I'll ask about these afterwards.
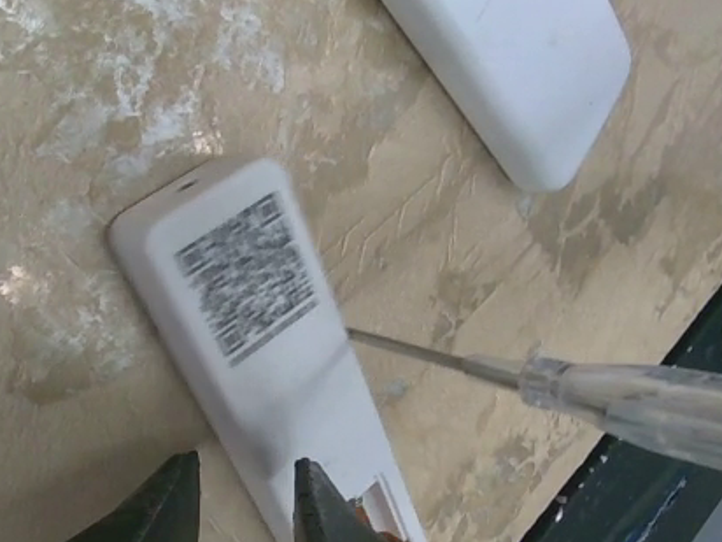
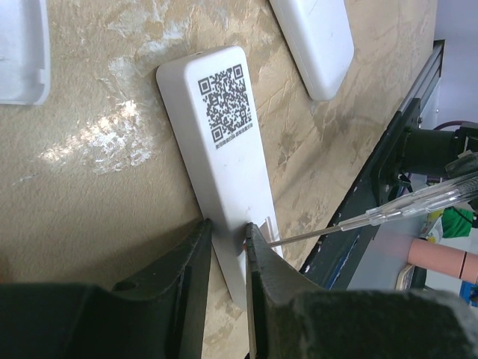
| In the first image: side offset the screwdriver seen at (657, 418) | 2 in to the right. |
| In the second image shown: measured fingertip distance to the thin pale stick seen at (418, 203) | 4 in. |
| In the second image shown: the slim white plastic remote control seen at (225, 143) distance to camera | 5 in. |
